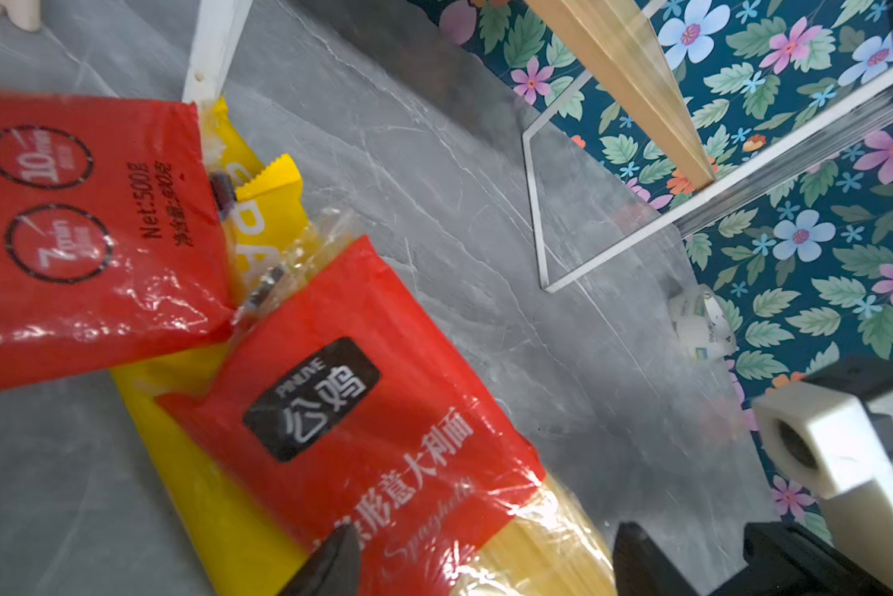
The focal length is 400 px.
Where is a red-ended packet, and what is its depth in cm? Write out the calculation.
Location: (88, 268)
Opposite edges: (88, 97), (88, 370)
Apparent size = 370 - 97 = 273 px
Real size: about 8.3 cm
Depth = focal length * real size / apparent size = 400 * 8.3 / 273 = 12.2 cm
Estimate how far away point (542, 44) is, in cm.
50.4
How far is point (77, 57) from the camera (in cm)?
18.7
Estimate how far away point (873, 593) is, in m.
0.150
